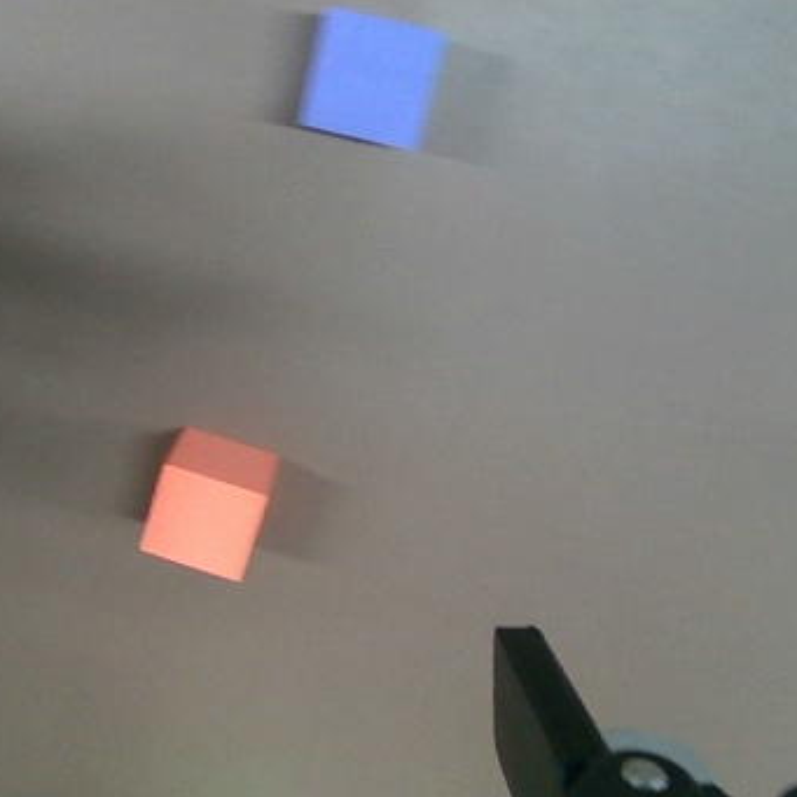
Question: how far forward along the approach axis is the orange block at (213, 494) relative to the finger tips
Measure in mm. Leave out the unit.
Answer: 349

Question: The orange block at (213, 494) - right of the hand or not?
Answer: no

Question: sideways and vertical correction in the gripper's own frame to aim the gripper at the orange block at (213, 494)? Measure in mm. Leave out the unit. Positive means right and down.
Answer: -29, 83

